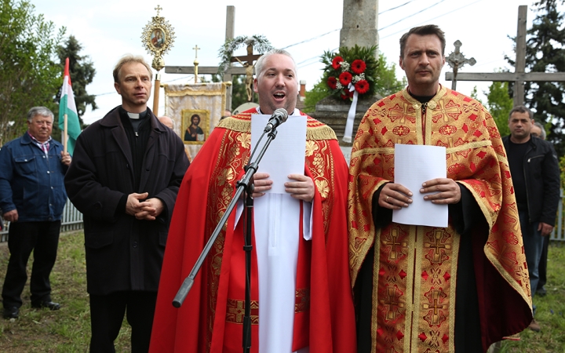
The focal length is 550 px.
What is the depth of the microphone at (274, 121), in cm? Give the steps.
Edges: (283, 108), (266, 132)
Physical size across the line of sight ~ 14.0 cm
Size in pixels = sqrt((283 - 266)**2 + (132 - 108)**2) = 29 px
Distance from the camera = focal length * physical size / size in pixels = 550 * 14.0 / 29 = 265.5 cm
